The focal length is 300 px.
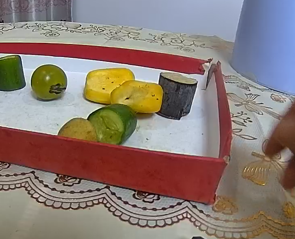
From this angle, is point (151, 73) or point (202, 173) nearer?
point (202, 173)

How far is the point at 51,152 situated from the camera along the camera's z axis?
17.8 cm

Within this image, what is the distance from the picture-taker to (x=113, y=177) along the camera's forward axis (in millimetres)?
182

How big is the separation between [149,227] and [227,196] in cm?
6.2

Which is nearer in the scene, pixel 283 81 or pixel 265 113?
pixel 265 113

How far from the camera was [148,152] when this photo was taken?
0.166 metres

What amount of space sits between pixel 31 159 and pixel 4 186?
0.025 metres

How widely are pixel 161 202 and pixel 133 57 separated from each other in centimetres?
19.8

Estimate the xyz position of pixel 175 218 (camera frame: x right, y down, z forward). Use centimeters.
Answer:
(1.8, 5.8, 17.2)

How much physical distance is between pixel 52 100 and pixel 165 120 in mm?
109

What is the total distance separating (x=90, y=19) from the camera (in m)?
1.314

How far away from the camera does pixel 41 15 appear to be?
1.235m

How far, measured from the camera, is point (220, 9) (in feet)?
3.504

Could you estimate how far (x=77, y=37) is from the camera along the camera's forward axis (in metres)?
0.496

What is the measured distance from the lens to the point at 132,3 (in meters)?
1.197

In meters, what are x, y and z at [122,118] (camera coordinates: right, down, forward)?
(-0.018, -0.001, 0.210)

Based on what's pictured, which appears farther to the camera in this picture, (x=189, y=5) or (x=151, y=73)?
(x=189, y=5)

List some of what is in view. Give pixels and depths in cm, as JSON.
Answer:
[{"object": "tray wall", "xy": [31, 147], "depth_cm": 17.8}, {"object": "blue kettle", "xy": [285, 19], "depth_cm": 36.9}]
